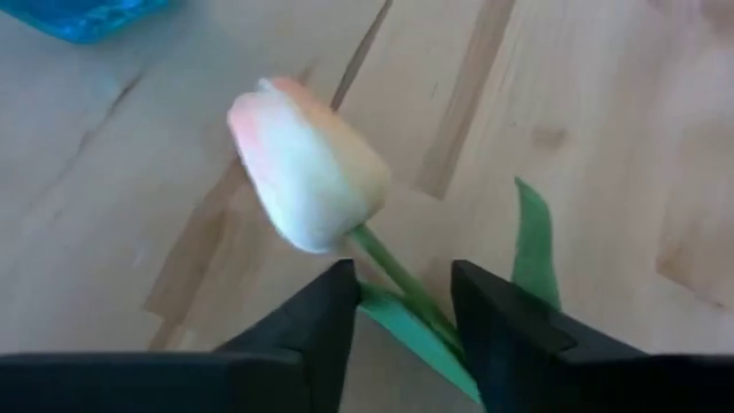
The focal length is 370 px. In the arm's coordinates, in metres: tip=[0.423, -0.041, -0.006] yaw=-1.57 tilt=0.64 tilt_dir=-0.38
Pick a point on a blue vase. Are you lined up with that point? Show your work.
Blue vase: at (77, 21)
Spot straight below the gripper: (404, 274)
Gap right in the image: about -0.087 m
Gap up in the image: about 0.058 m
Image right, in the arm's axes = (cos(yaw), sin(yaw)) = (cos(-1.57), sin(-1.57)) = (0.001, -1.000)
Image up, in the arm's axes = (-sin(yaw), cos(yaw)) = (1.000, 0.001)
Move = gap right * image right + gap up * image up = -0.087 * (0.001, -1.000) + 0.058 * (1.000, 0.001) = (0.058, 0.087) m
Goal = tip + move = (0.423, -0.041) + (0.058, 0.087) = (0.481, 0.046) m
Distance to move = sqrt(0.058^2 + 0.087^2) = 0.105 m
Lined up (within 0.02 m)? 0.105 >= 0.02, so no
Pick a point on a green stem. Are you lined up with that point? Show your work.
Green stem: at (421, 303)
Spot straight below the gripper: (404, 274)
Gap right in the image: about 0.001 m
Gap up in the image: about -0.008 m
Image right, in the arm's axes = (cos(yaw), sin(yaw)) = (cos(-1.57), sin(-1.57)) = (0.001, -1.000)
Image up, in the arm's axes = (-sin(yaw), cos(yaw)) = (1.000, 0.001)
Move = gap right * image right + gap up * image up = 0.001 * (0.001, -1.000) + (-0.008) * (1.000, 0.001) = (-0.008, -0.001) m
Goal = tip + move = (0.423, -0.041) + (-0.008, -0.001) = (0.415, -0.042) m
Distance to move = sqrt((-0.008)^2 + (-0.001)^2) = 0.008 m
Lined up (within 0.02 m)? 0.008 < 0.02, so yes
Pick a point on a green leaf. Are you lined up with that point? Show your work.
Green leaf: at (533, 275)
Spot straight below the gripper: (404, 274)
Gap right in the image: about 0.038 m
Gap up in the image: about -0.001 m
Image right, in the arm's axes = (cos(yaw), sin(yaw)) = (cos(-1.57), sin(-1.57)) = (0.001, -1.000)
Image up, in the arm's axes = (-sin(yaw), cos(yaw)) = (1.000, 0.001)
Move = gap right * image right + gap up * image up = 0.038 * (0.001, -1.000) + (-0.001) * (1.000, 0.001) = (-0.001, -0.038) m
Goal = tip + move = (0.423, -0.041) + (-0.001, -0.038) = (0.422, -0.079) m
Distance to move = sqrt((-0.001)^2 + (-0.038)^2) = 0.038 m
Lined up (within 0.02 m)? 0.038 >= 0.02, so no
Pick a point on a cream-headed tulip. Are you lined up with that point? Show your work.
Cream-headed tulip: at (319, 173)
Spot straight below the gripper: (404, 274)
Gap right in the image: about -0.029 m
Gap up in the image: about 0.018 m
Image right, in the arm's axes = (cos(yaw), sin(yaw)) = (cos(-1.57), sin(-1.57)) = (0.001, -1.000)
Image up, in the arm's axes = (-sin(yaw), cos(yaw)) = (1.000, 0.001)
Move = gap right * image right + gap up * image up = -0.029 * (0.001, -1.000) + 0.018 * (1.000, 0.001) = (0.018, 0.029) m
Goal = tip + move = (0.423, -0.041) + (0.018, 0.029) = (0.441, -0.012) m
Distance to move = sqrt(0.018^2 + 0.029^2) = 0.034 m
Lined up (within 0.02 m)? 0.034 >= 0.02, so no
